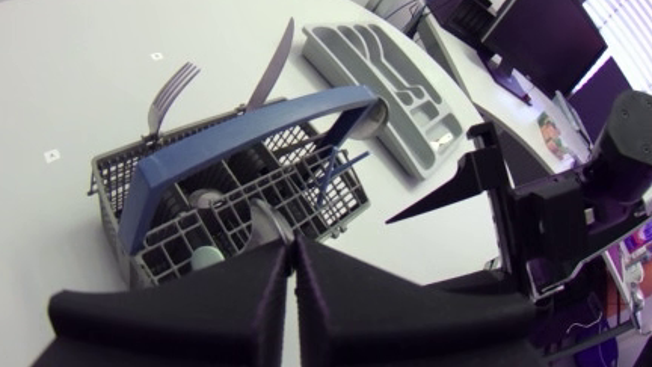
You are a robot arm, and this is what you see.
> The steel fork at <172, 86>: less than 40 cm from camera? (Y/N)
Y
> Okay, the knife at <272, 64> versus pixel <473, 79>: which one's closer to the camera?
The knife at <272, 64>
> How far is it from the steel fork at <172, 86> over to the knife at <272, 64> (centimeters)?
10.1 cm
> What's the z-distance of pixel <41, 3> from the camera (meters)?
0.370 m
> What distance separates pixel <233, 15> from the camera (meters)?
0.601 m
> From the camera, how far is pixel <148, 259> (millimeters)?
207 mm
